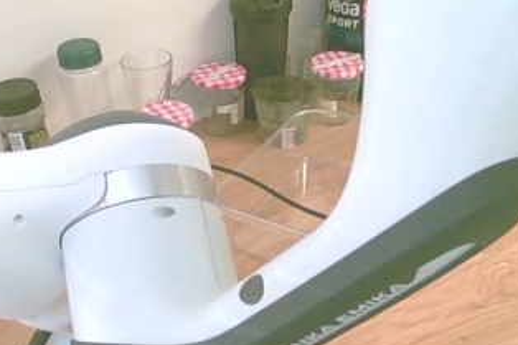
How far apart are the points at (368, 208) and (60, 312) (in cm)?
24.2
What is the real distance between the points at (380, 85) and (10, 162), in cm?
19.9
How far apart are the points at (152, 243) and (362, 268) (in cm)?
12.0
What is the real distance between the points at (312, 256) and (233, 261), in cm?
10.0
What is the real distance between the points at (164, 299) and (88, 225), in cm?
6.1
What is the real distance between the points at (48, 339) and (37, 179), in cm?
17.8
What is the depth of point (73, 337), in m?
0.489
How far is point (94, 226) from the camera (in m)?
0.346
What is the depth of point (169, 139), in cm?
36.3
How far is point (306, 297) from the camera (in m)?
0.270
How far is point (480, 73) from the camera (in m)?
0.222
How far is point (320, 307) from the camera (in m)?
0.269
